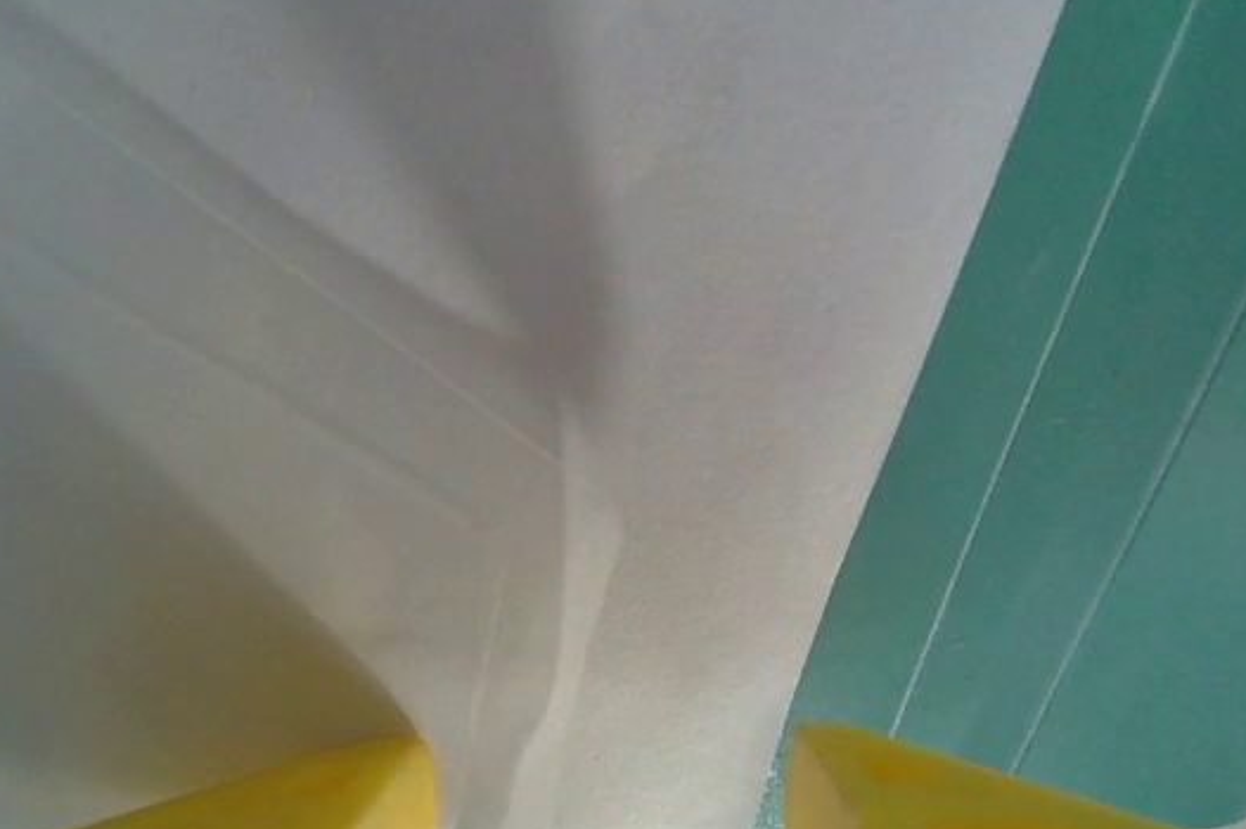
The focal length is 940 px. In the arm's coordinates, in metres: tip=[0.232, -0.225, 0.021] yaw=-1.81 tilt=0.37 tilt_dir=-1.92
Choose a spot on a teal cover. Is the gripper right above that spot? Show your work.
Teal cover: pixel (1154, 332)
Going straight down, the gripper lands at: (591, 750)
Offset right in the picture ≈ 0.063 m
Offset up in the picture ≈ 0.037 m
Picture right, in the arm's axes = (cos(yaw), sin(yaw)) = (cos(-1.81), sin(-1.81)) = (-0.237, -0.972)
Picture up, in the arm's axes = (-sin(yaw), cos(yaw)) = (0.972, -0.237)
Move = offset right × picture right + offset up × picture up = 0.063 × (-0.237, -0.972) + 0.037 × (0.972, -0.237) = (0.021, -0.070) m
Target = tip + move = (0.232, -0.225) + (0.021, -0.070) = (0.253, -0.295) m
Distance to move = √(0.021² + (-0.070)²) = 0.073 m
Lined up (within 0.02 m)? 0.073 ≥ 0.02, so no
